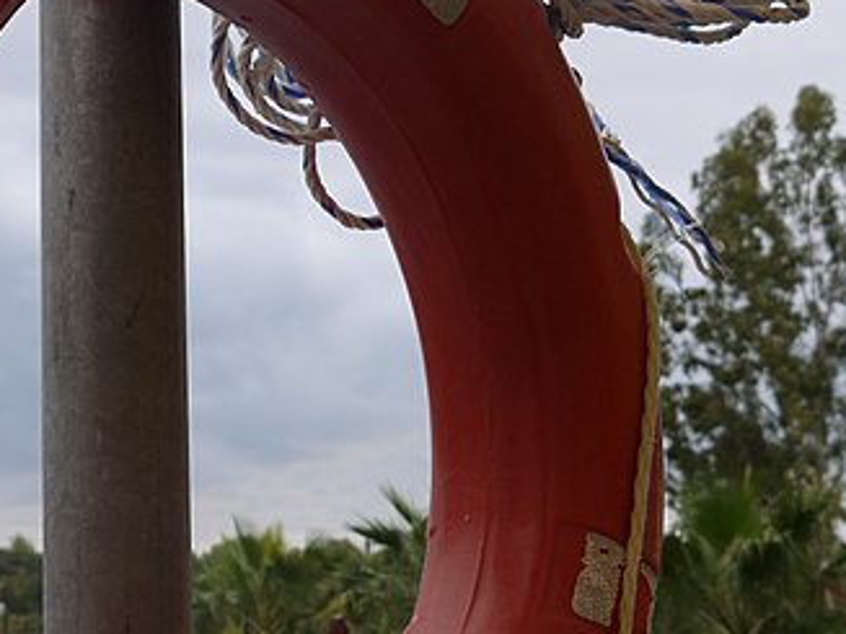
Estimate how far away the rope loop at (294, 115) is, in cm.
182.2
